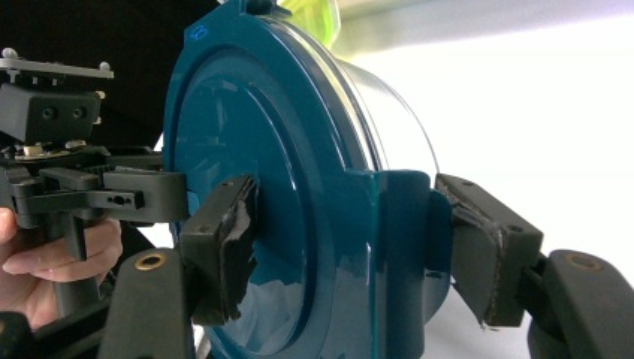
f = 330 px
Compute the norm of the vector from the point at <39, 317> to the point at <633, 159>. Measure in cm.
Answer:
35.8
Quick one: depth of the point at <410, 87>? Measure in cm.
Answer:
23.5
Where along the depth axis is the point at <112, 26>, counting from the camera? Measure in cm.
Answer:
104.3
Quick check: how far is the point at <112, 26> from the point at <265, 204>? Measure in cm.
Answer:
125.2
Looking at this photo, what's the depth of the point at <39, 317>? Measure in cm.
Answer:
22.5
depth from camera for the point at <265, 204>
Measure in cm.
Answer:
9.4
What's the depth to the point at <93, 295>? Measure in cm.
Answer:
22.2
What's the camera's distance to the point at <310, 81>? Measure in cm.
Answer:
7.5
